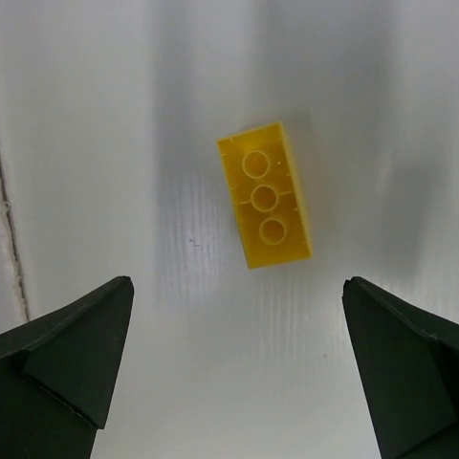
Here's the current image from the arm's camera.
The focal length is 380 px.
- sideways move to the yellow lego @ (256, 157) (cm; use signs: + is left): -0.9
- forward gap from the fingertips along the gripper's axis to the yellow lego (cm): 5.6
